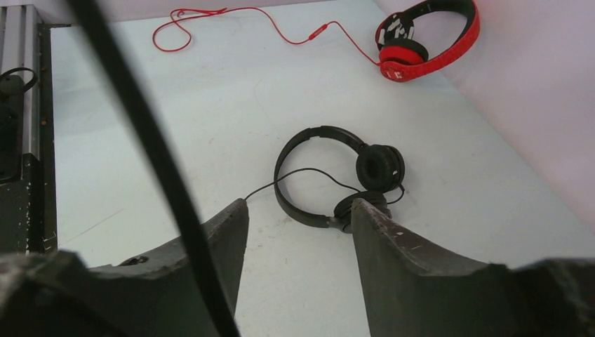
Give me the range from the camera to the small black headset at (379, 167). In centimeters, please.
40.8 cm
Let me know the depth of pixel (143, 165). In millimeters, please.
422 mm
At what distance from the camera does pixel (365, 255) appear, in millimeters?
113 mm
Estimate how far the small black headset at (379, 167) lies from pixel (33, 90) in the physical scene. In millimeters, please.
537 mm
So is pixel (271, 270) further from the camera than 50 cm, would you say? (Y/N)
N
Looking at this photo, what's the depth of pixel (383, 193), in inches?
16.8 in
